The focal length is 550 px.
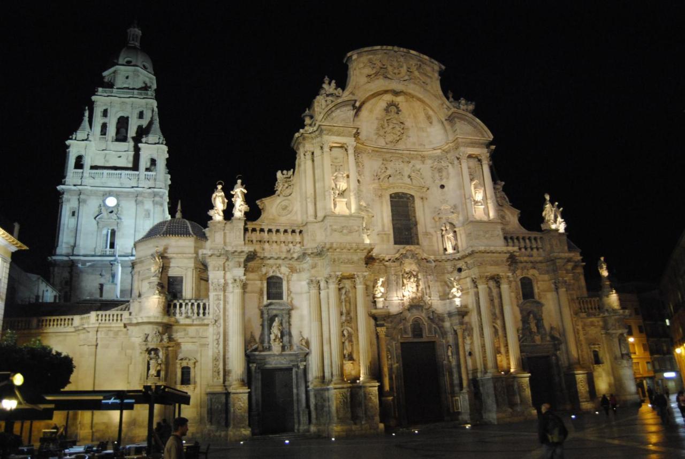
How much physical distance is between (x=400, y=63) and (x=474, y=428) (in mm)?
19066

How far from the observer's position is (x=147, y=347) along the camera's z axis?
78.4 feet

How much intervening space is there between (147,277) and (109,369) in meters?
7.53

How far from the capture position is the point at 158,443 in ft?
40.1

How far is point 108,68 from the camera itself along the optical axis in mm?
60094

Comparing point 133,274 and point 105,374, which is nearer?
point 105,374

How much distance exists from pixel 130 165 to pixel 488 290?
134 ft

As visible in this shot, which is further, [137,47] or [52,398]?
[137,47]

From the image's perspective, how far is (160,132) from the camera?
56.2 metres

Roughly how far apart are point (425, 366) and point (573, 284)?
9606mm

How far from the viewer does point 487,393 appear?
2552 cm

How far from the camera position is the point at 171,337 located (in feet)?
81.6

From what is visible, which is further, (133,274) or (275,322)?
(133,274)

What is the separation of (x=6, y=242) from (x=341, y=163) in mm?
16155

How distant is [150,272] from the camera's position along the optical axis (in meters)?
31.8

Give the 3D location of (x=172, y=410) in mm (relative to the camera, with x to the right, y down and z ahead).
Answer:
(-7338, 7812, 23688)

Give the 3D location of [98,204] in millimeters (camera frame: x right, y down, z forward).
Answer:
(-22842, -2302, 51281)

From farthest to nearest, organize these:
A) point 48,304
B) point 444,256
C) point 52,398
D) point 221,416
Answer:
point 48,304 > point 444,256 > point 221,416 > point 52,398

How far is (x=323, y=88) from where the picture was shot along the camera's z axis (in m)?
28.5

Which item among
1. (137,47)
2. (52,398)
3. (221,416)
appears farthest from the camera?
(137,47)

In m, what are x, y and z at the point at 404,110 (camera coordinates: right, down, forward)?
(3.47, -6.66, 30.77)

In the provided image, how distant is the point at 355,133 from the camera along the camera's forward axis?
28.2 meters

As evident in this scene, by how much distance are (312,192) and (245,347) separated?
8.15 m
